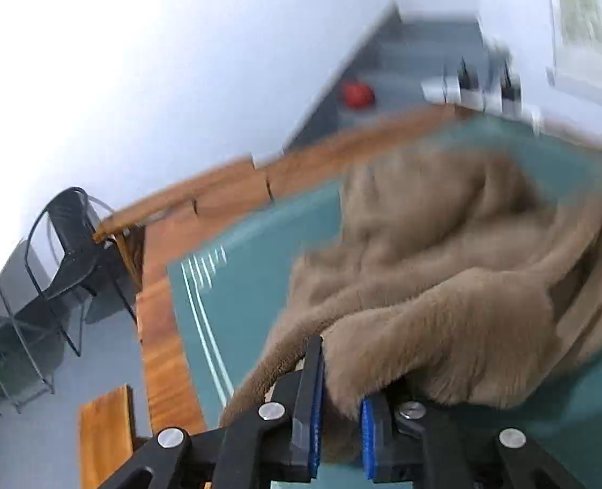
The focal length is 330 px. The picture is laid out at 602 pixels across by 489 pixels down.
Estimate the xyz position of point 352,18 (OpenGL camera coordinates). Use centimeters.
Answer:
(26.4, 138.4, -163.7)

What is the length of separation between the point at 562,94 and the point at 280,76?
1.48 meters

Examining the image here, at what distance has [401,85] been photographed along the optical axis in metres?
1.68

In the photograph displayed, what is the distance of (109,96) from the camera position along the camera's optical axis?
1349 mm

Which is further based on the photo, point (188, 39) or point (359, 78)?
point (359, 78)

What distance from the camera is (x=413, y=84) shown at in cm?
165.0

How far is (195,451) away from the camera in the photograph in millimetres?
68

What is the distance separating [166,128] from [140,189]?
355mm

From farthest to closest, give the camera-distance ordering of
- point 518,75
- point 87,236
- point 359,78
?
point 359,78 > point 87,236 > point 518,75

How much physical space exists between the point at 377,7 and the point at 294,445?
2264 millimetres

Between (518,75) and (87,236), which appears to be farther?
(87,236)

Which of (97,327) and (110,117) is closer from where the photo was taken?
(110,117)

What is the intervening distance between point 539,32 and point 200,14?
1.66m

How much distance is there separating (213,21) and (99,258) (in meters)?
1.36

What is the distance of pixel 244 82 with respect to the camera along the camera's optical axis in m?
1.62

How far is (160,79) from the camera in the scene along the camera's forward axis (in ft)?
4.67

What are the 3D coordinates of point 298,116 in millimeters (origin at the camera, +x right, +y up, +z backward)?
(-30, 751, -1828)

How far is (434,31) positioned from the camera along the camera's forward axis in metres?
1.62

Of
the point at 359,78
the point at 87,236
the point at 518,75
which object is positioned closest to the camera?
the point at 518,75

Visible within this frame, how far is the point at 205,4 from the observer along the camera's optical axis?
4.306 ft

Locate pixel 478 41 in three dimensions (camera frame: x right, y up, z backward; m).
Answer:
(0.934, 1.158, -1.365)

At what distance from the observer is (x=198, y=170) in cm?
173.1

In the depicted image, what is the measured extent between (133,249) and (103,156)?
1.736 ft
